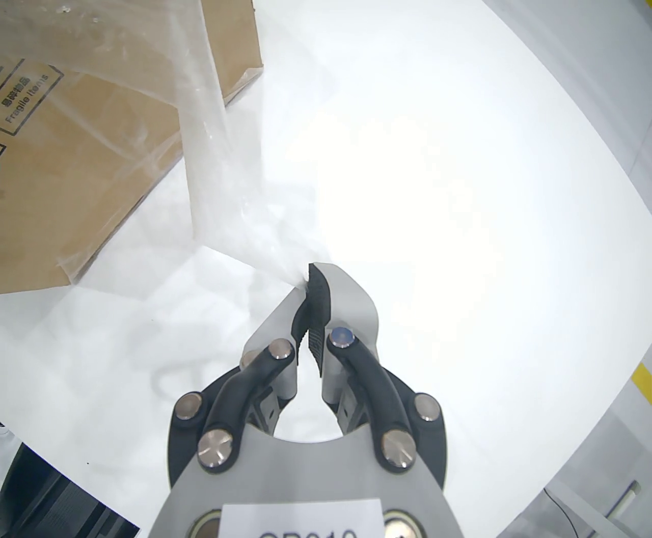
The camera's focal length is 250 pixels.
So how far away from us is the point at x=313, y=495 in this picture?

0.065 metres

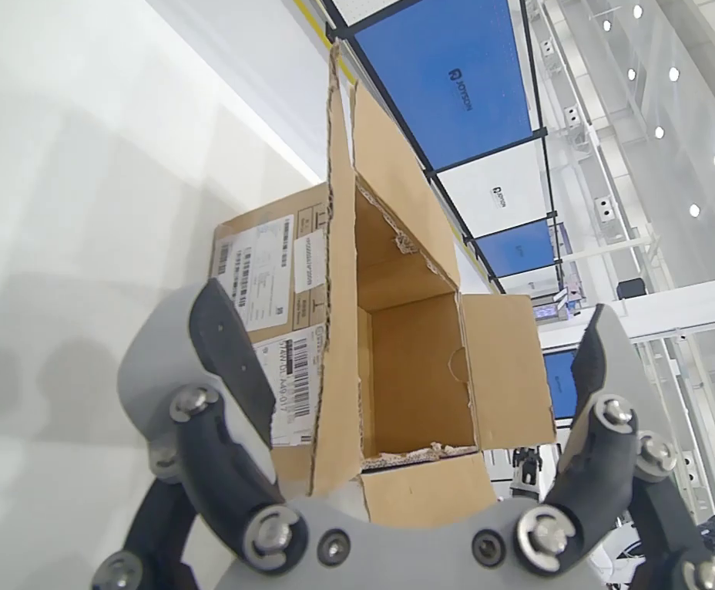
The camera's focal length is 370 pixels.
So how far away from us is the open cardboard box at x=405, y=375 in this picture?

0.542 metres

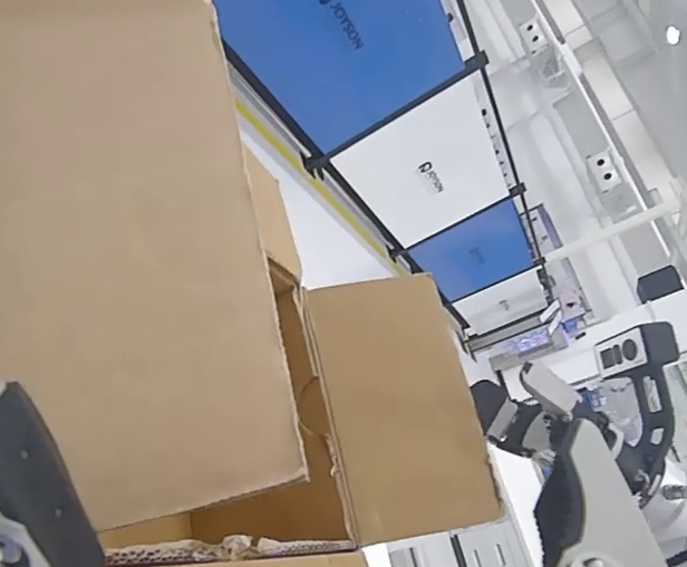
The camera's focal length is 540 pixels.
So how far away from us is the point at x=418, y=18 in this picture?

2.840 metres

